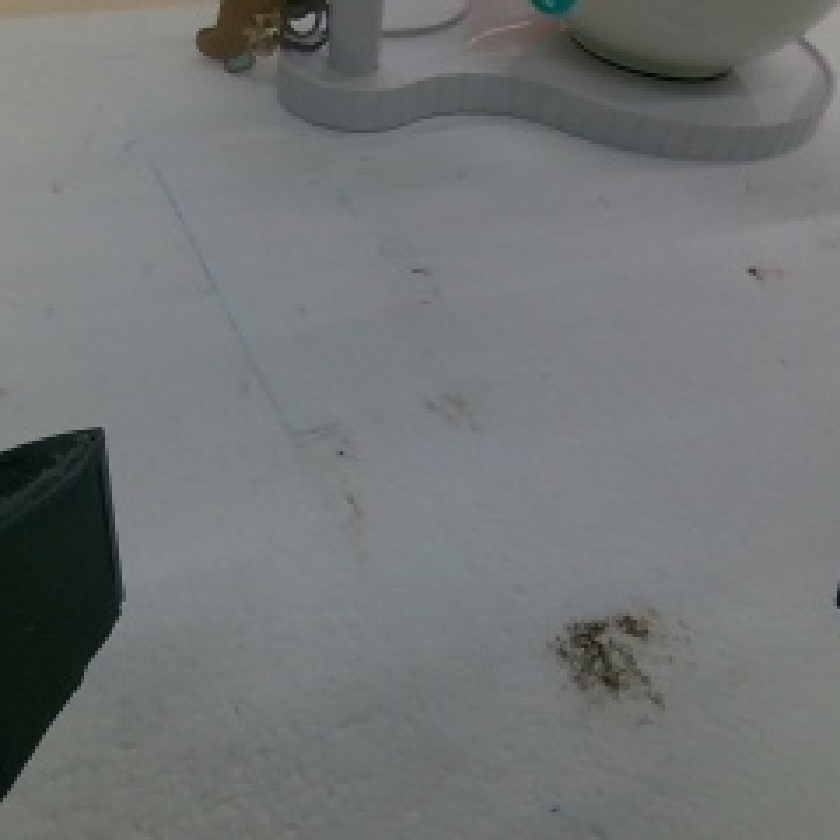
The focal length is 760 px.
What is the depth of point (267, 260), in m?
0.232
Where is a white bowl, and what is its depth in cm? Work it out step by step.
Position in the image: (684, 40)
Edges: (579, 40), (792, 40)
Apparent size = 792 - 579 = 213 px
Actual size ~ 8.1 cm
Depth = focal length * actual size / apparent size = 760 * 8.1 / 213 = 28.9 cm
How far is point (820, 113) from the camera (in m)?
0.322
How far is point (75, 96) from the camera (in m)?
0.285
